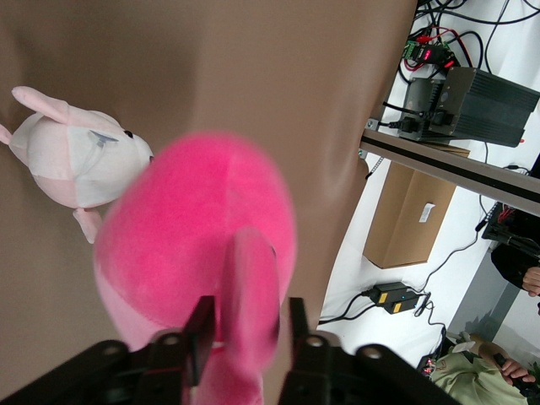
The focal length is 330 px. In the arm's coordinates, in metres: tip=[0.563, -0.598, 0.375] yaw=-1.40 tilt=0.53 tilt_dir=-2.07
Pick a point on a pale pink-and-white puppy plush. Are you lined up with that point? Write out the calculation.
Pale pink-and-white puppy plush: pixel (72, 155)
Where the gripper would land: (252, 329)
Gap right in the image ≈ -0.086 m
Gap up in the image ≈ 0.051 m
Image right, in the arm's axes = (cos(yaw), sin(yaw)) = (cos(-1.40), sin(-1.40)) = (0.170, -0.985)
Image up, in the arm's axes = (-sin(yaw), cos(yaw)) = (0.985, 0.170)
Move = gap right * image right + gap up * image up = -0.086 * (0.170, -0.985) + 0.051 * (0.985, 0.170) = (0.036, 0.093) m
Goal = tip + move = (0.563, -0.598) + (0.036, 0.093) = (0.599, -0.505) m
Distance to move = sqrt(0.036^2 + 0.093^2) = 0.100 m
Lined up (within 0.02 m)? 0.100 >= 0.02, so no
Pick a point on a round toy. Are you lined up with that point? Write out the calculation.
Round toy: pixel (186, 229)
Where the gripper would land: (252, 329)
Gap right in the image ≈ -0.017 m
Gap up in the image ≈ 0.036 m
Image right, in the arm's axes = (cos(yaw), sin(yaw)) = (cos(-1.40), sin(-1.40)) = (0.170, -0.985)
Image up, in the arm's axes = (-sin(yaw), cos(yaw)) = (0.985, 0.170)
Move = gap right * image right + gap up * image up = -0.017 * (0.170, -0.985) + 0.036 * (0.985, 0.170) = (0.033, 0.023) m
Goal = tip + move = (0.563, -0.598) + (0.033, 0.023) = (0.596, -0.575) m
Distance to move = sqrt(0.033^2 + 0.023^2) = 0.040 m
Lined up (within 0.02 m)? 0.040 >= 0.02, so no
